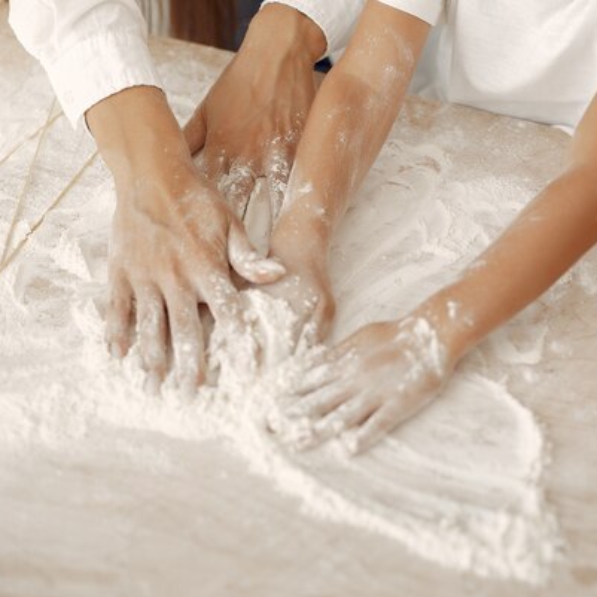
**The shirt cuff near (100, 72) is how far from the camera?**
Around 1128 millimetres.

